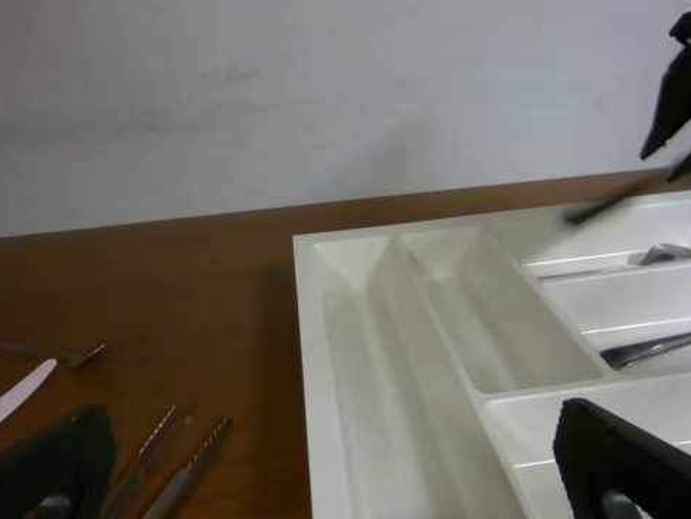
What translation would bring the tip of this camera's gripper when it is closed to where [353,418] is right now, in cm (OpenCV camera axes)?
(0.7, 7.2, 21.6)

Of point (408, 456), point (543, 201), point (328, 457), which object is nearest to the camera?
point (328, 457)

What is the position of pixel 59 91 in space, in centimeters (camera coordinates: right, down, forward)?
(-32.7, -19.2, 52.6)

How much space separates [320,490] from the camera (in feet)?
0.70

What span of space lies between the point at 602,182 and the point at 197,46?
0.54 m

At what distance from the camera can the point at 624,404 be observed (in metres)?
0.26

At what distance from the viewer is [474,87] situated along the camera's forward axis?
58.2 centimetres

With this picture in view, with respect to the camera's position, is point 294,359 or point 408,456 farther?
point 294,359

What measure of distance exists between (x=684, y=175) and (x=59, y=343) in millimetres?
514

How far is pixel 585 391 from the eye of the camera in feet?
0.84

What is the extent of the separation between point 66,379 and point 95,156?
313mm

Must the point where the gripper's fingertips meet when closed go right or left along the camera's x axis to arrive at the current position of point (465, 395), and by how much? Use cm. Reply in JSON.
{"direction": "right", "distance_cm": 6.9}

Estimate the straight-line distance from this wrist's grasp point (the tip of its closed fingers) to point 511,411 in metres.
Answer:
0.19

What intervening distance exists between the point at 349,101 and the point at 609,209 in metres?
0.31

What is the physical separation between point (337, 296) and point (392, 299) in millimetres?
51

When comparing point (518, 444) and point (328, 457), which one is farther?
point (518, 444)

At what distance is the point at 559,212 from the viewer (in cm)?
44.6

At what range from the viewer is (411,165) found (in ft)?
2.03

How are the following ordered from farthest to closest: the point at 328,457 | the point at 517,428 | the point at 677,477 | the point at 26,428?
the point at 26,428 → the point at 517,428 → the point at 328,457 → the point at 677,477

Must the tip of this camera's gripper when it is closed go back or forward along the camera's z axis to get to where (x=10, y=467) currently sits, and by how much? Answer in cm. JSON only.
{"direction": "back", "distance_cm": 2.9}

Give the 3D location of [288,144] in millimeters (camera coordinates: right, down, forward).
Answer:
(-72, -144, 587)

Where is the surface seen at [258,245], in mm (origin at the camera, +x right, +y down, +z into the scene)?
(-100, -16, 534)

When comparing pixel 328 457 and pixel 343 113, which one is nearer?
pixel 328 457

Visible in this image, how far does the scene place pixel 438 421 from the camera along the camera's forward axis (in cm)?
30.2

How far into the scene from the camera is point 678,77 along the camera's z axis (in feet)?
1.04

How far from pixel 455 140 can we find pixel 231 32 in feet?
0.99

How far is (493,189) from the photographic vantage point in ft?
2.05
